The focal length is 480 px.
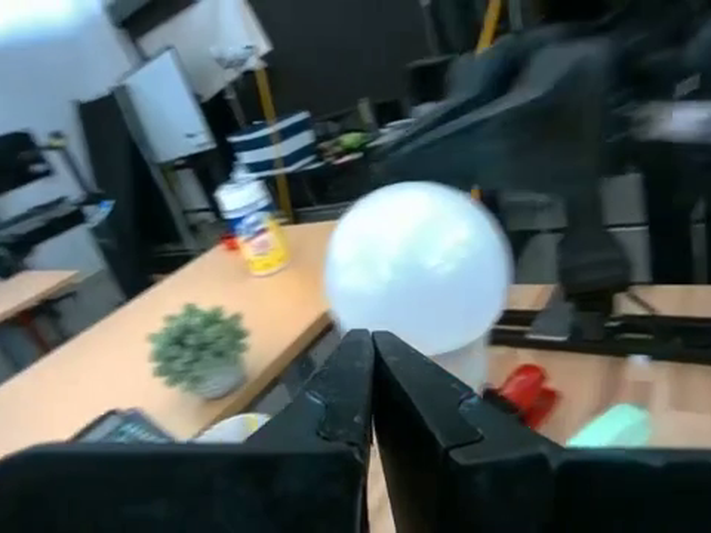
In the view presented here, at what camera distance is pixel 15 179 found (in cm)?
279.4

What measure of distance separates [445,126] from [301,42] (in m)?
3.66

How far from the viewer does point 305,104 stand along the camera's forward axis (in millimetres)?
3631

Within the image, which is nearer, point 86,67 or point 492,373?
point 492,373

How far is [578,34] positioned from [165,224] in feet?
14.83

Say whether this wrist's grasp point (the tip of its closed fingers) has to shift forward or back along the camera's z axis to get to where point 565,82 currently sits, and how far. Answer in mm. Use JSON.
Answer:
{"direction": "forward", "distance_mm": 64}

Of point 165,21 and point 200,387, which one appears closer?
point 200,387

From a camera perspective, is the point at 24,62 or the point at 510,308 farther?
the point at 24,62

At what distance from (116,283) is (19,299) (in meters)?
0.59

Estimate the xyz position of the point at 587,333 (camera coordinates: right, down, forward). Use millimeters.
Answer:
(312, 91, 669)

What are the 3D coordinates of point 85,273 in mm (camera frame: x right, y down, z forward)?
(-2052, 50, 3473)

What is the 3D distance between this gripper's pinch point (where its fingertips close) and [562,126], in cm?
12.6

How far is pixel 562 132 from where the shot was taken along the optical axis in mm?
183

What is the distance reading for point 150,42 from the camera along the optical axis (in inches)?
152.23

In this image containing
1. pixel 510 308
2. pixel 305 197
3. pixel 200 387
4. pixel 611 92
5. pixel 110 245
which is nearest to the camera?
pixel 611 92

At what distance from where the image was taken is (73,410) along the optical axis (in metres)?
0.84

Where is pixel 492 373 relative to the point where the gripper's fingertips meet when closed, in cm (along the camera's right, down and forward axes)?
(19.4, 13.6, 59.7)

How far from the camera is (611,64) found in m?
0.17

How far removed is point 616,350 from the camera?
25.90 inches

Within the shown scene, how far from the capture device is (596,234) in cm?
61.4

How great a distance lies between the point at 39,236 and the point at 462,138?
11.157ft

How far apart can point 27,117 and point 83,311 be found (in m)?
1.70

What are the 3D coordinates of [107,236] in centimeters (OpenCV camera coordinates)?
(-94.7, -11.6, 175.4)

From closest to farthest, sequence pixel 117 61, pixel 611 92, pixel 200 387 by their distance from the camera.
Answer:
1. pixel 611 92
2. pixel 200 387
3. pixel 117 61

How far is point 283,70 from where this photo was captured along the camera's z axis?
3.58 metres

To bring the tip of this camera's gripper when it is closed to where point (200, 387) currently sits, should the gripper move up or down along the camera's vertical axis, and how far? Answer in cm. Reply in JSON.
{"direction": "down", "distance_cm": 16.1}

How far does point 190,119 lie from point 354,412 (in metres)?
3.92
